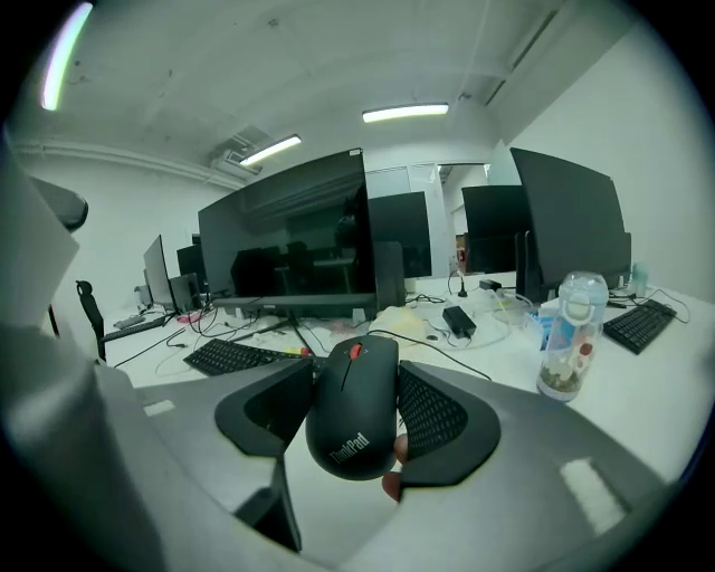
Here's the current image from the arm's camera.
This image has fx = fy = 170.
Farther one, the computer mouse near 354,409 or the point at 505,332?
=> the point at 505,332
Which is farther from the spot the photo was taken from, the point at 377,192 or the point at 444,351?
=> the point at 377,192
The point at 359,329 from the computer mouse near 354,409, distance?
=> 0.44 m
Which is closer to where the photo was taken from, the point at 472,153 or the point at 359,329?
=> the point at 359,329
If I'm looking through this camera, how far away is the point at 303,142?
=> 2.67 m
what is distance of the point at 402,151 to the camera
=> 2.40 m
